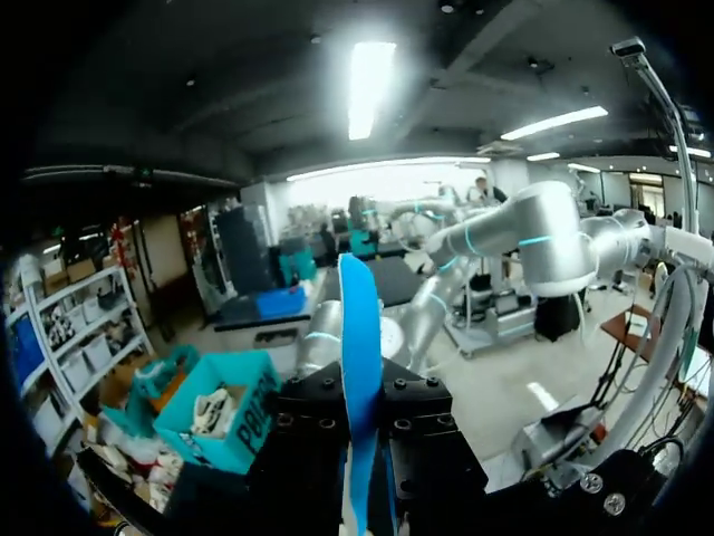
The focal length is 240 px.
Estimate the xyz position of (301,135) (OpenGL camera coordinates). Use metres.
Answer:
(-1.187, 2.663, -3.868)

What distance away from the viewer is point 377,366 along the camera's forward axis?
8.4 centimetres

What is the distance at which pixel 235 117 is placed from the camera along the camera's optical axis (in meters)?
2.623

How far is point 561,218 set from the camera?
9.98 inches

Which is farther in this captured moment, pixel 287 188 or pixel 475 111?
pixel 287 188

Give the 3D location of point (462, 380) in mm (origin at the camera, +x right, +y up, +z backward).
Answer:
(732, -783, -1516)

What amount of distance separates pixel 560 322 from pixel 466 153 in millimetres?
4117

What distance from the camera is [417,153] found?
4354 millimetres

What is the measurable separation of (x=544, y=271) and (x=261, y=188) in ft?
17.852

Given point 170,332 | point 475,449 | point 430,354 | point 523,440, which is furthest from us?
point 170,332

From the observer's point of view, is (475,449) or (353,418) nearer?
(353,418)

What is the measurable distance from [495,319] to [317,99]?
3.507 meters

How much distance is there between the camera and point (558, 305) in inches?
61.09

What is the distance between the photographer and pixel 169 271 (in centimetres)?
324.2

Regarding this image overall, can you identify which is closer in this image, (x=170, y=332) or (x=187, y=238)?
(x=170, y=332)

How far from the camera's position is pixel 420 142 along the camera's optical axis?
168.81 inches

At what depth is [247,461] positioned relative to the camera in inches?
15.79

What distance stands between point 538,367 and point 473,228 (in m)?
1.683

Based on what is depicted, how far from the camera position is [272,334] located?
1.996 m

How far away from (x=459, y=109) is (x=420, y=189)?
1941 mm

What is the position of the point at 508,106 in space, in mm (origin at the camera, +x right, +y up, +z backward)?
(2447, 2837, -2664)

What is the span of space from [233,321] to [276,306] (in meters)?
0.345

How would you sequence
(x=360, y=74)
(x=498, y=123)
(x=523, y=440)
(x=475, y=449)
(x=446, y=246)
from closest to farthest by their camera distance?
(x=446, y=246) → (x=523, y=440) → (x=475, y=449) → (x=360, y=74) → (x=498, y=123)
